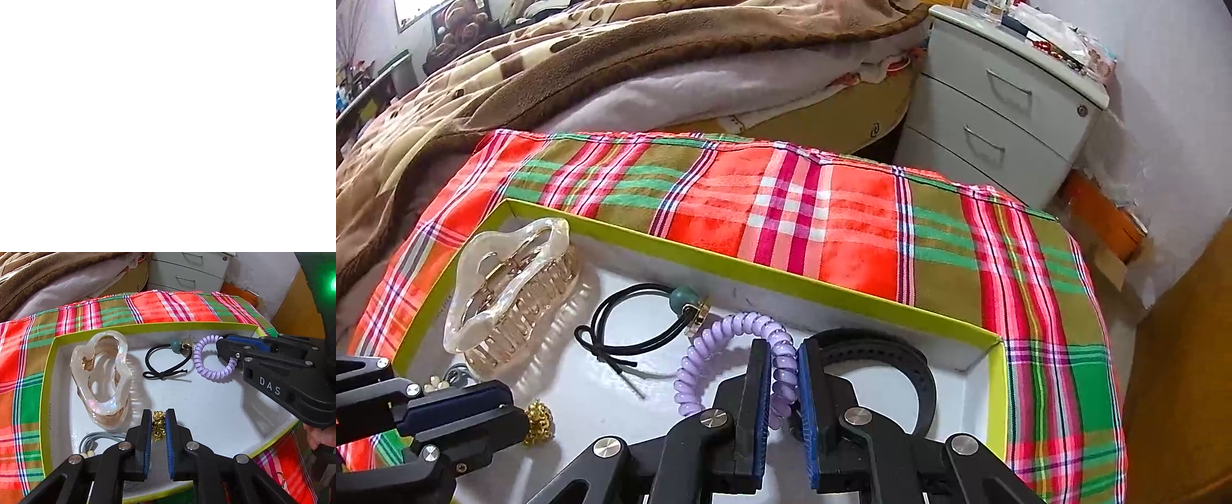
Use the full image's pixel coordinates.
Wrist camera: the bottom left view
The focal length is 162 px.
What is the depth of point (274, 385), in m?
0.081
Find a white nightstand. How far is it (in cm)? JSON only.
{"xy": [189, 262], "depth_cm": 64.8}
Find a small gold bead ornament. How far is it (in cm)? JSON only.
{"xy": [158, 425], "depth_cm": 12.2}
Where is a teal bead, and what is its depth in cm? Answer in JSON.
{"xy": [175, 346], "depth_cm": 18.5}
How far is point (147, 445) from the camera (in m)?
0.080
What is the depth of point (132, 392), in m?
0.151
